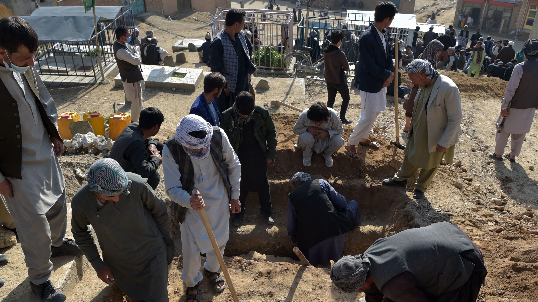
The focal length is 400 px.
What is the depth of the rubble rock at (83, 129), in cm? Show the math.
Opposite edges: (69, 129), (92, 126)
Physical span ≈ 35.2 cm
Apparent span = √((92 - 69)² + (129 - 126)²) = 23 px
Distance from the camera = focal length × physical span / apparent span = 400 × 35.2 / 23 = 612.2 cm
